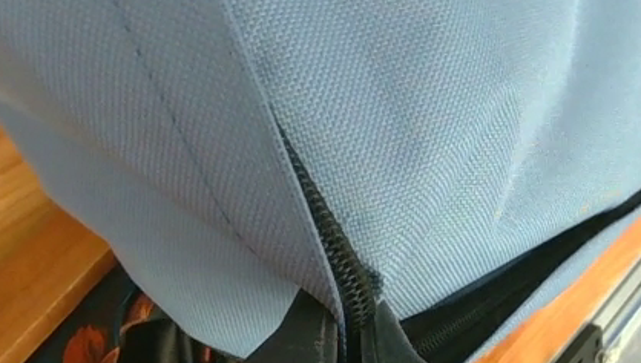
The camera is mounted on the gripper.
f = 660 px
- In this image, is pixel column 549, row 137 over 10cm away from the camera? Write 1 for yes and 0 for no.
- 1
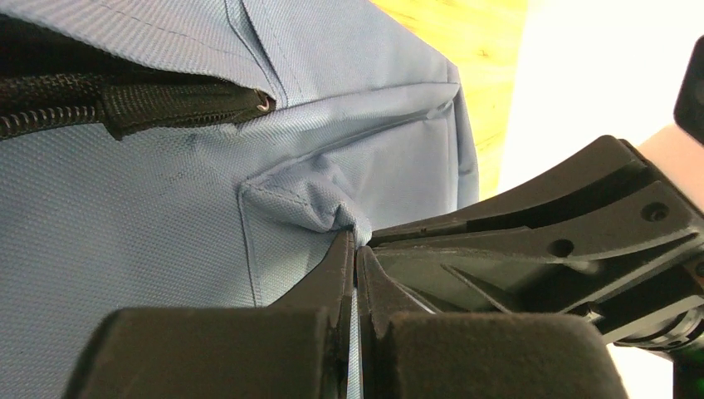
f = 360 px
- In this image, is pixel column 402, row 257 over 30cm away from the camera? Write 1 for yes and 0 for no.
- 0
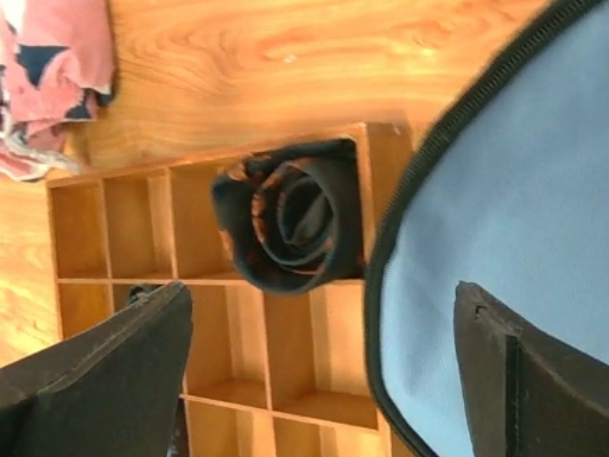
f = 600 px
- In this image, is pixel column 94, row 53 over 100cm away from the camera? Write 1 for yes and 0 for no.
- 0
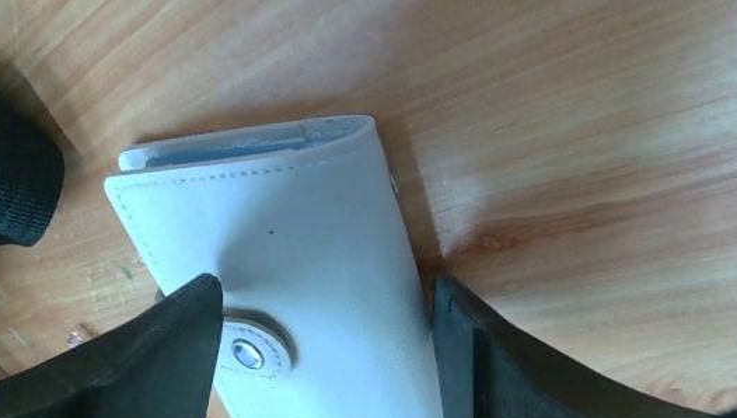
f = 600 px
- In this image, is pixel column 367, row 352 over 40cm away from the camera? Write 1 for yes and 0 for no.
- 0
